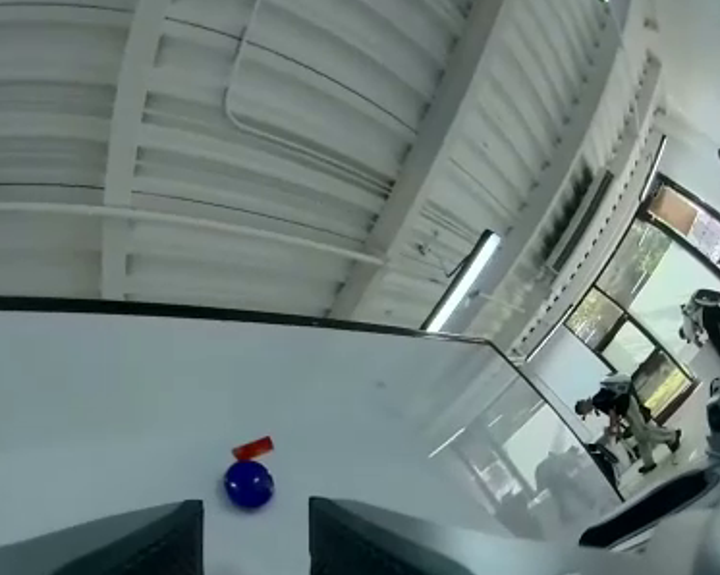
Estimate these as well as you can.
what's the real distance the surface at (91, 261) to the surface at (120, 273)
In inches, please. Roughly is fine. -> 7 inches
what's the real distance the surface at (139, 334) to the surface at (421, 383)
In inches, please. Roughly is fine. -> 12 inches
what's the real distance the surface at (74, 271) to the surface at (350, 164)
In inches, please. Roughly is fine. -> 58 inches
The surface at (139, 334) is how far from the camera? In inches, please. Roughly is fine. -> 7 inches
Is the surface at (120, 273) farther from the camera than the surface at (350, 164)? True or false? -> false
